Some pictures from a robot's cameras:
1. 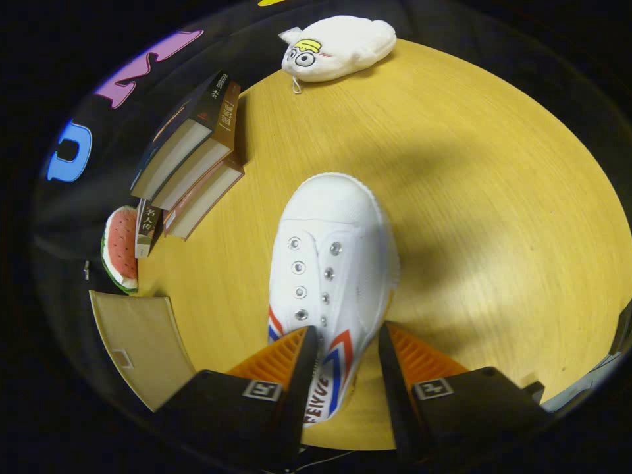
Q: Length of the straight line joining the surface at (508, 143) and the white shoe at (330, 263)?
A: 20.1 centimeters.
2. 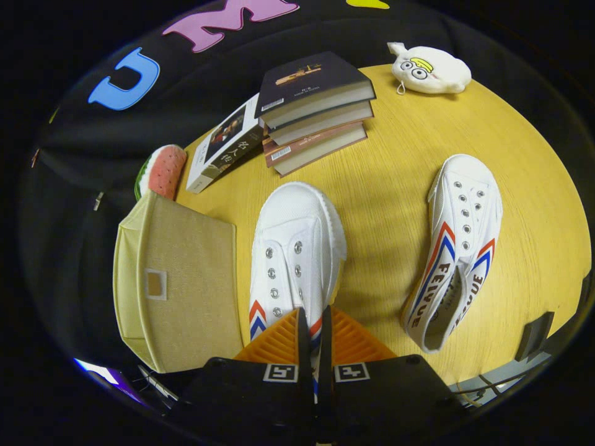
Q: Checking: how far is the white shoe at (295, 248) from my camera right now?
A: 14.9 centimeters.
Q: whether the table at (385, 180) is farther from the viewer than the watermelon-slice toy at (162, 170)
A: No.
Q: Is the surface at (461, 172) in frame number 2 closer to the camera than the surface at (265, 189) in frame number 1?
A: Yes.
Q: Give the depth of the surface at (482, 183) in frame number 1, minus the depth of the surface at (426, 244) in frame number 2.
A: -7.9 centimeters.
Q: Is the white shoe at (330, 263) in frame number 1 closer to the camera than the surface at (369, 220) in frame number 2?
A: Yes.
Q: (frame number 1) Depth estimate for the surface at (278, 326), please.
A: 13.5 centimeters.
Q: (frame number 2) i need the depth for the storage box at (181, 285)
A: 22.7 centimeters.
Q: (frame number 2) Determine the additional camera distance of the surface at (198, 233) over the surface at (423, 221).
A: 6.6 centimeters.
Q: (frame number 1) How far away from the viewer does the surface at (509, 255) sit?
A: 11.0 centimeters.
